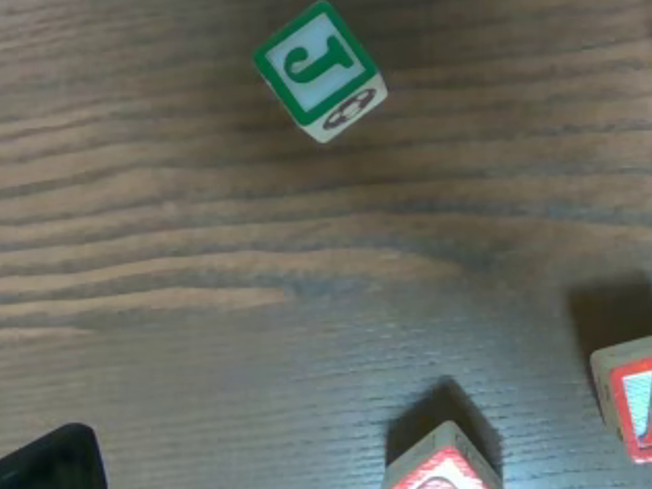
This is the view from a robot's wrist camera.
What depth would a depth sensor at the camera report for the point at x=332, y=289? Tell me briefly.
Close to 23.7 centimeters.
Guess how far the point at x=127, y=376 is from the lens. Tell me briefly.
Roughly 25.0 centimeters from the viewpoint.
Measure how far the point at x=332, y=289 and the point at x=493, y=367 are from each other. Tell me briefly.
About 6.2 centimeters.
